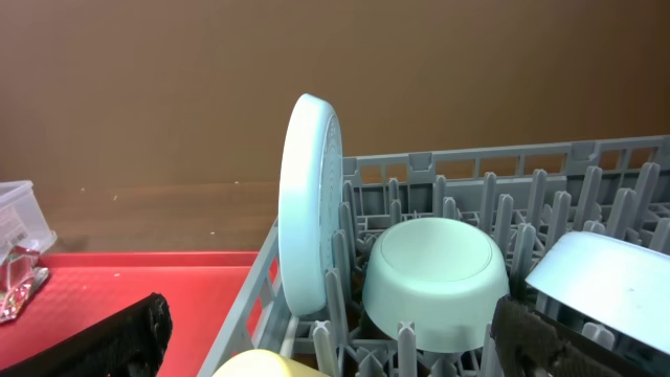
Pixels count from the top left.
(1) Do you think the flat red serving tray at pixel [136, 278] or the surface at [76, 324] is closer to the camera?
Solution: the surface at [76, 324]
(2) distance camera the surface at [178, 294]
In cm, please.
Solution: around 38.9cm
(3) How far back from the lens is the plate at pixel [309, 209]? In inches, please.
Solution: around 8.0in
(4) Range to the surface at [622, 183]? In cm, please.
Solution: around 41.0cm
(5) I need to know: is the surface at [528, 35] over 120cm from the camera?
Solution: no
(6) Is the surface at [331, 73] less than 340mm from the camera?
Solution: no
